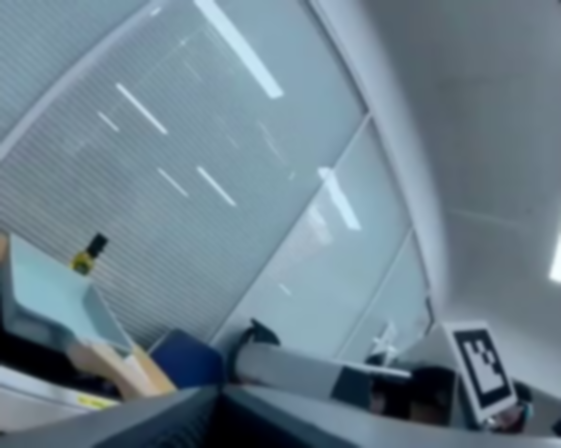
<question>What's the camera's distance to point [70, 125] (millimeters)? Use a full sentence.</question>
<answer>The distance from the camera to point [70, 125] is 731 millimetres.</answer>
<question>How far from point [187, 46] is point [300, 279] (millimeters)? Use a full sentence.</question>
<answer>The 3D distance between point [300, 279] and point [187, 46] comes to 1197 millimetres.</answer>
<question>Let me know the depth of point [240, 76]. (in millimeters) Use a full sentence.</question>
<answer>Point [240, 76] has a depth from the camera of 1103 millimetres.</answer>
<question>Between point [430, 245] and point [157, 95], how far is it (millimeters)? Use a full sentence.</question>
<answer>In the real scene, point [157, 95] and point [430, 245] are separated by 2614 millimetres, point to point.</answer>
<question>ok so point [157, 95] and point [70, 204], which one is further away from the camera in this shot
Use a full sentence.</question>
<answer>Comparing how far point [157, 95] and point [70, 204] are from the camera, the farther is point [157, 95].</answer>
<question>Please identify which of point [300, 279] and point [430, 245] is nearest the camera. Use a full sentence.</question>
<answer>Between point [430, 245] and point [300, 279], the nearer to the camera turns out to be point [300, 279].</answer>
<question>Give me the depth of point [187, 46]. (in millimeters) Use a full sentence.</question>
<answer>The distance between the lens and point [187, 46] is 941 millimetres.</answer>
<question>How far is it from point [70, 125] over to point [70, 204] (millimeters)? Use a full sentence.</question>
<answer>The 3D distance between point [70, 125] and point [70, 204] comes to 259 millimetres.</answer>
